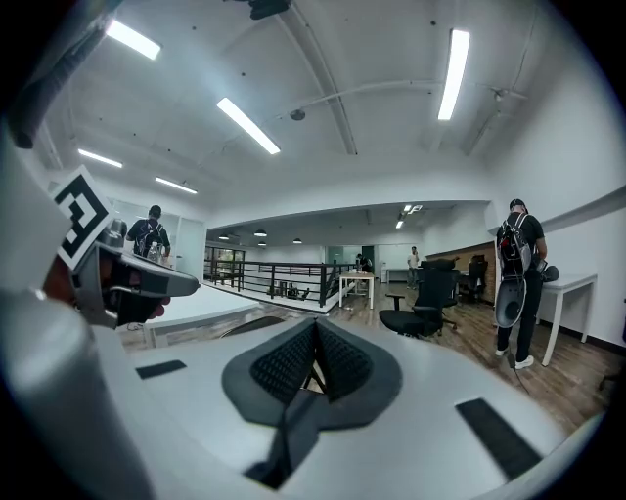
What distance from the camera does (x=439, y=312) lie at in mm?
1076

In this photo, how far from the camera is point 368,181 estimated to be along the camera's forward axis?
283.4 cm

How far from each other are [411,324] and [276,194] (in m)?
3.928

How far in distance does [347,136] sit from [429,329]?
10.841 ft

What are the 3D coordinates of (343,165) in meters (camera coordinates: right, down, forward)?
(0.693, -1.854, 3.081)

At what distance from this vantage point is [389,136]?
92.90 inches

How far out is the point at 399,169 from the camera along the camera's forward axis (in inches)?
101.54

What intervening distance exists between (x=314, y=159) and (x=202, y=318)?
12.545 feet

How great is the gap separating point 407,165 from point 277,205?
10.507ft

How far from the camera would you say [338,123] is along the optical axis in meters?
2.184

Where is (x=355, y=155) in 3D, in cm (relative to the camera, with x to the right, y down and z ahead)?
(95.8, -207.1, 297.8)

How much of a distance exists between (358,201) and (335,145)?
1408 mm

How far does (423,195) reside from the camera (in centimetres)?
235.9

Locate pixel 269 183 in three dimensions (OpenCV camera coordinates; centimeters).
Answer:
(-126.4, -182.5, 394.6)

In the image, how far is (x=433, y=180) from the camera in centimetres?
227.7

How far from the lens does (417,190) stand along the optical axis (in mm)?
2415

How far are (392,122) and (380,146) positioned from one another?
0.684m

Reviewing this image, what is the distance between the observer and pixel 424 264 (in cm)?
237.9
